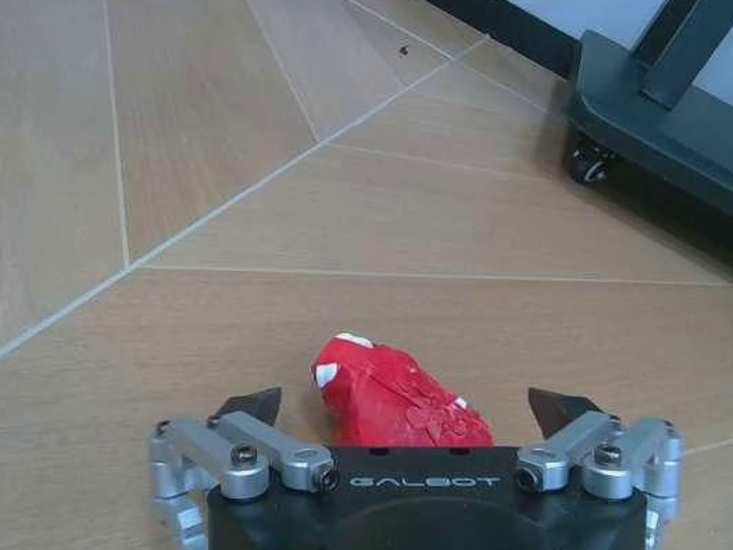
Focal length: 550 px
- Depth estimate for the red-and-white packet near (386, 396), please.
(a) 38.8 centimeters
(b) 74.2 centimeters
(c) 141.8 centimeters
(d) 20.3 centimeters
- d
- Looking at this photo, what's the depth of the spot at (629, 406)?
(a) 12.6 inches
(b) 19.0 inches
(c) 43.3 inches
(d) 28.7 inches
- a
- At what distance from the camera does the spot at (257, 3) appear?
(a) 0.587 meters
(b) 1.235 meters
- a
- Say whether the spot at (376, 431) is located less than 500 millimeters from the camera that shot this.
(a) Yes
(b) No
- a
